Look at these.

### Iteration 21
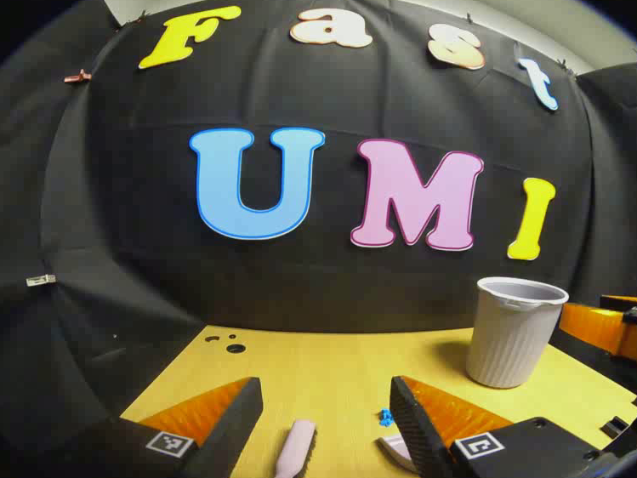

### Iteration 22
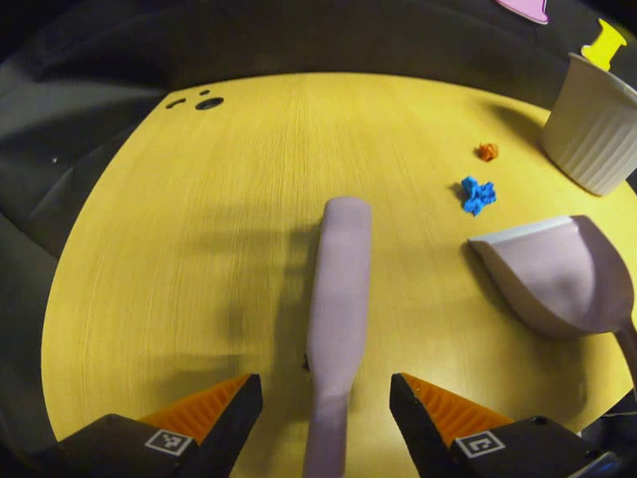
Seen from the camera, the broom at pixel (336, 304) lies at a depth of 0.149 metres.
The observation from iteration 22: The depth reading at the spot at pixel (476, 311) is 0.207 metres.
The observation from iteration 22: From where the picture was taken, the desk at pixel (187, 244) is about 0.248 metres away.
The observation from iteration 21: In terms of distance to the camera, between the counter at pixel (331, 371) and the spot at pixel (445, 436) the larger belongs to the counter at pixel (331, 371).
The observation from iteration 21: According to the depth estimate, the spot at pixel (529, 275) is 0.669 metres from the camera.
